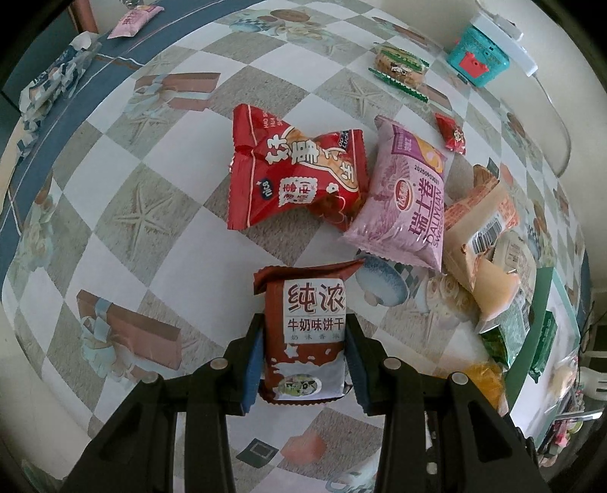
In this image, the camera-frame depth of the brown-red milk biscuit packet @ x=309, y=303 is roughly 0.107 m.
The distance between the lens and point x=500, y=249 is 0.161 m.
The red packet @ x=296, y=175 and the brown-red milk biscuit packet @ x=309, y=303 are 0.059 m apart.
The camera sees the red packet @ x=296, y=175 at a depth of 0.101 m.
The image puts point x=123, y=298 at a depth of 0.115 m.
